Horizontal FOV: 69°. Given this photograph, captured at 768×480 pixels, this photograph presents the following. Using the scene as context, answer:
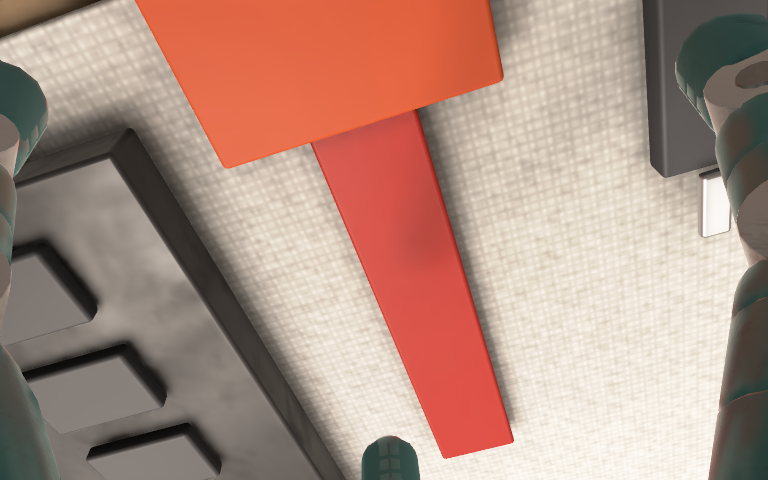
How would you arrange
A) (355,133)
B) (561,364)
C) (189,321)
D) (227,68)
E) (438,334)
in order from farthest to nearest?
1. (561,364)
2. (438,334)
3. (189,321)
4. (355,133)
5. (227,68)

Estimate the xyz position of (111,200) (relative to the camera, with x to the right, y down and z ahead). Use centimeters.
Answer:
(-9.4, -1.4, 19.4)

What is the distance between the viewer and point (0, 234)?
0.079 metres

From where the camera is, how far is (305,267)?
0.244 metres

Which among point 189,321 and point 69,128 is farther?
point 189,321

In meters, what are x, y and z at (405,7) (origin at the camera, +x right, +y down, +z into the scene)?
(0.006, -0.070, 0.168)

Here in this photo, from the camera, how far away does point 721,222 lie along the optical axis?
8.67 inches

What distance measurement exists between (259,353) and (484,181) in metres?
0.127

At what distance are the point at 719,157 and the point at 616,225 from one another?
0.157 m

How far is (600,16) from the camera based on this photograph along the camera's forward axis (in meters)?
0.192

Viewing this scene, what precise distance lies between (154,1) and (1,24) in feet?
0.226

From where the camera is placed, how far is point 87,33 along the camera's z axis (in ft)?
0.610

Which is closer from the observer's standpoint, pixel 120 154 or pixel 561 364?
pixel 120 154

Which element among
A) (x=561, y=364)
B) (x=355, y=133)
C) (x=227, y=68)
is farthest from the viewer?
(x=561, y=364)

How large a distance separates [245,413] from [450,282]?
11.3 cm

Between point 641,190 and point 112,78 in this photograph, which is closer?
point 112,78

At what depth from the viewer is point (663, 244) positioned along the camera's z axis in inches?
9.73

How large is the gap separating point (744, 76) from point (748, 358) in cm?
5.4

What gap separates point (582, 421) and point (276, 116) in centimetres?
24.0

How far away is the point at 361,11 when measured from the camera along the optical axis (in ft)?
0.551

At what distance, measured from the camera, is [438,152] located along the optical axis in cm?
21.7

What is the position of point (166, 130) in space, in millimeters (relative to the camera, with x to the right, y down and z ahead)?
(-80, -40, 206)

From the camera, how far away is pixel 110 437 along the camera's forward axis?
10.33 inches
